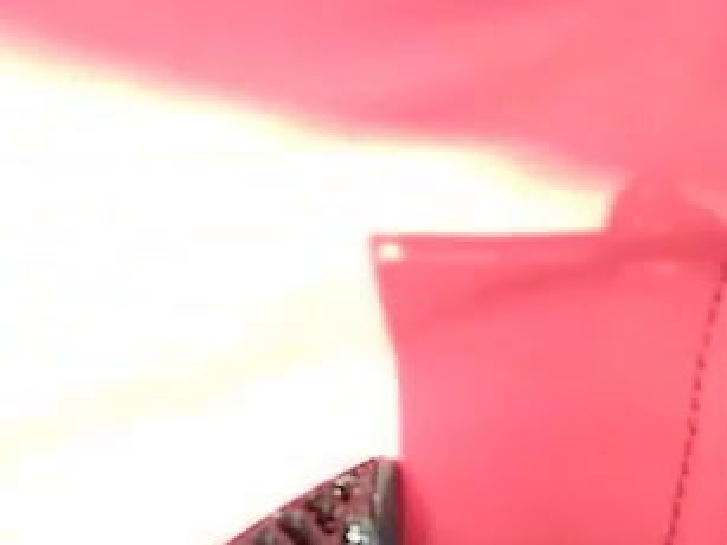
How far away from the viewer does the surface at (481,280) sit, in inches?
About 5.2 in from the camera.
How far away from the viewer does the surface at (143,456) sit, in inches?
About 5.6 in from the camera.
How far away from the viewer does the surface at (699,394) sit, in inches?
About 5.1 in from the camera.
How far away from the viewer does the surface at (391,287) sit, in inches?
About 5.2 in from the camera.
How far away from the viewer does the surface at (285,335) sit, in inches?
About 5.4 in from the camera.
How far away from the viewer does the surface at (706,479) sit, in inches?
About 5.1 in from the camera.
